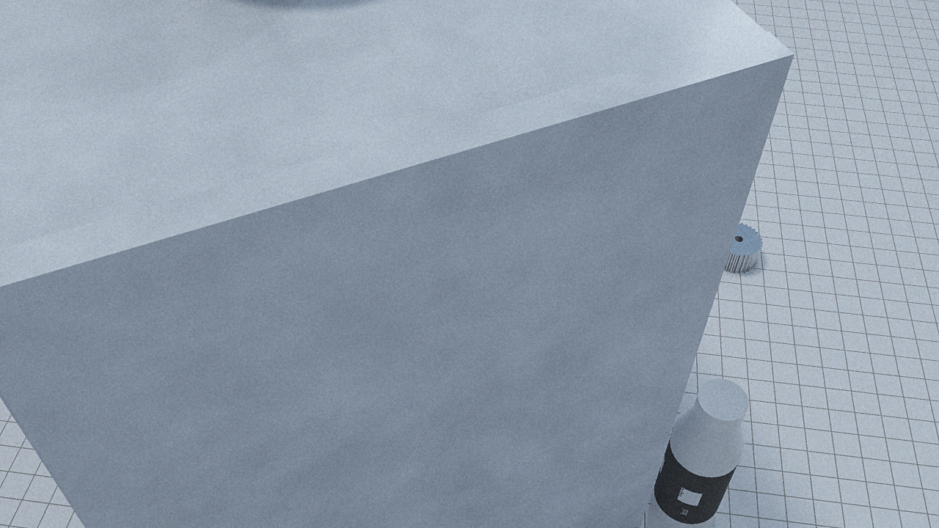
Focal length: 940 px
which nearer the bottle near (x=701, y=456) or point (x=150, y=23) - point (x=150, y=23)
point (x=150, y=23) / point (x=626, y=474) distance - 37.8 cm
straight-line distance point (x=101, y=257) to the bottle near (x=701, y=456) - 40.4 cm
real distance point (x=788, y=92) to point (x=689, y=415) - 51.7 cm
point (x=745, y=294) depth (from camera) - 78.8 cm
lens-to-point (x=788, y=92) distance - 97.1 cm
point (x=731, y=487) distance from lens - 66.8 cm
